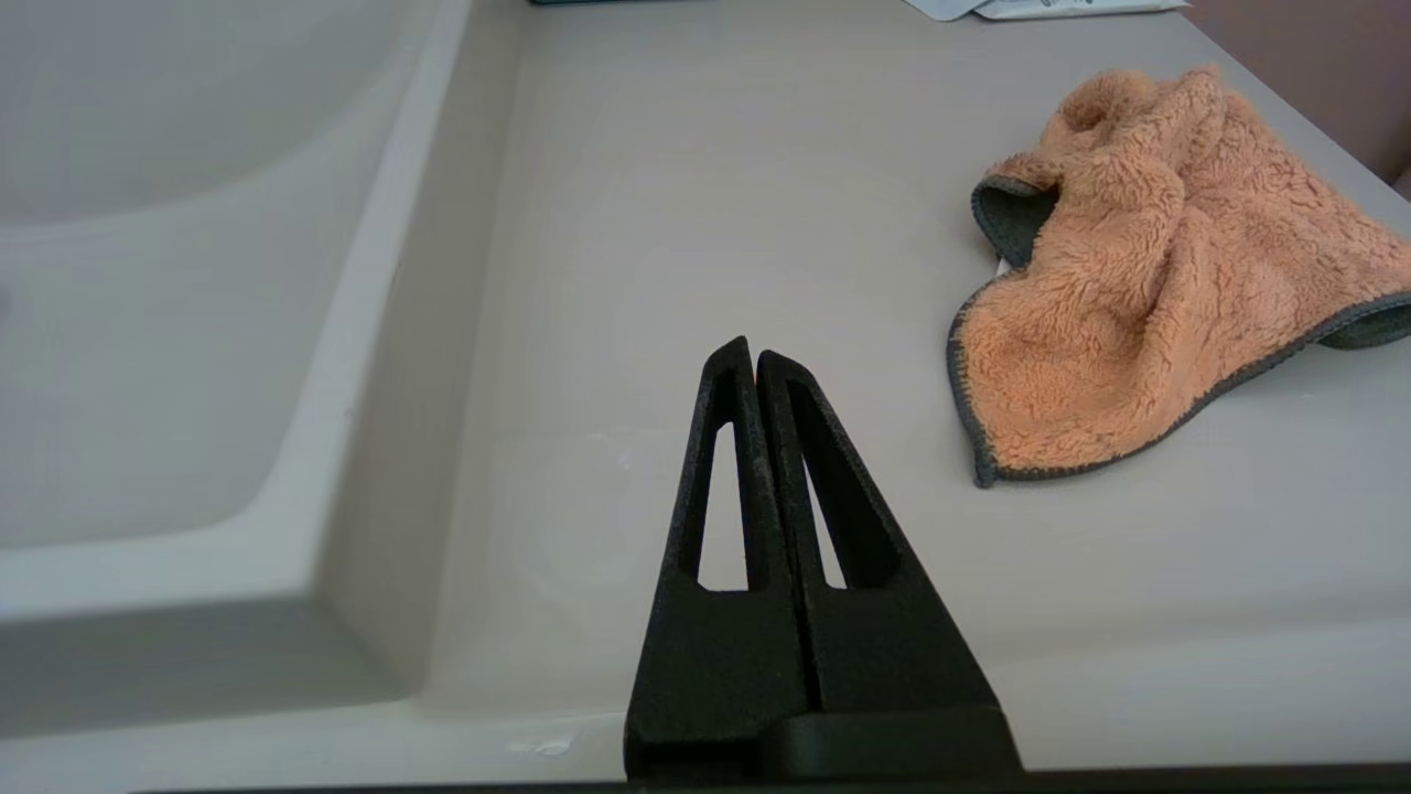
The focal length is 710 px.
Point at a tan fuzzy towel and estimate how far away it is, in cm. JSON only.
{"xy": [1170, 277], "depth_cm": 22.5}
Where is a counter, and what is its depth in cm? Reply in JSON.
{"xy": [772, 197], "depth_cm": 29.2}
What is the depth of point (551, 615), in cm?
19.9
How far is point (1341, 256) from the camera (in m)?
0.214
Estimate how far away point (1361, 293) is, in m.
0.206
